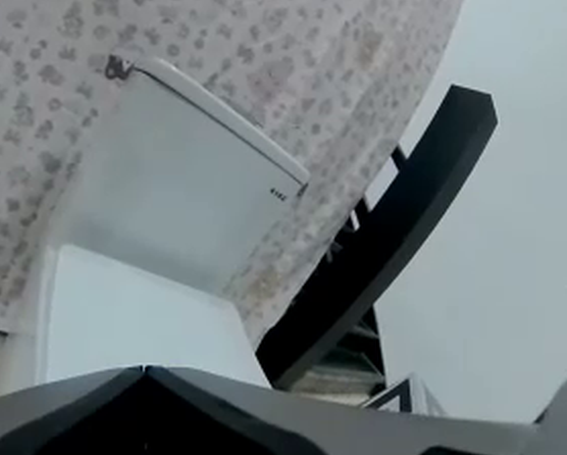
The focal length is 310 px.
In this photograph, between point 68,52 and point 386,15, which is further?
point 386,15

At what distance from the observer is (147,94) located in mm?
340

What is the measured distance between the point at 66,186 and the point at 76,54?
25.8 centimetres

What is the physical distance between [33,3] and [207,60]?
1.176ft

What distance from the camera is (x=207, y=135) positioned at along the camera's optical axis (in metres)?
0.416

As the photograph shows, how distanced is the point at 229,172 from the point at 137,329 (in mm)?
268

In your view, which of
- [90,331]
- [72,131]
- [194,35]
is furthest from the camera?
[194,35]

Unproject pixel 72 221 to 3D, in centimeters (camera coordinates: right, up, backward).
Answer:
(-29.0, 0.6, -36.0)

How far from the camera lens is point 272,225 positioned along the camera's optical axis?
0.588 m

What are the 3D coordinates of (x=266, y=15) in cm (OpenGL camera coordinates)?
(-0.6, 46.0, -60.9)

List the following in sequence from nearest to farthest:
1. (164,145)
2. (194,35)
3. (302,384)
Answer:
(164,145) → (194,35) → (302,384)

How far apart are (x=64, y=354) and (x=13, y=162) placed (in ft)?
1.440

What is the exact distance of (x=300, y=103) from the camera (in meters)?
0.776

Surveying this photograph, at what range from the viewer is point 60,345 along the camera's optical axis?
9.25 inches

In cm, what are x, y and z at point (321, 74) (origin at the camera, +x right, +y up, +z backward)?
(11.5, 38.4, -77.4)

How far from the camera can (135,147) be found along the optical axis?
365mm

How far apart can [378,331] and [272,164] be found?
2035mm

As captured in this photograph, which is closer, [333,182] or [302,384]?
[333,182]

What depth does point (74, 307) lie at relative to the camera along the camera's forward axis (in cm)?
28.2

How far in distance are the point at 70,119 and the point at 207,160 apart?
0.982 ft

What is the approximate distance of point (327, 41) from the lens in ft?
2.427

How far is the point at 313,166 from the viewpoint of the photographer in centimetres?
90.9

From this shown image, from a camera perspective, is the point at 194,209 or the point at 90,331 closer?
the point at 90,331
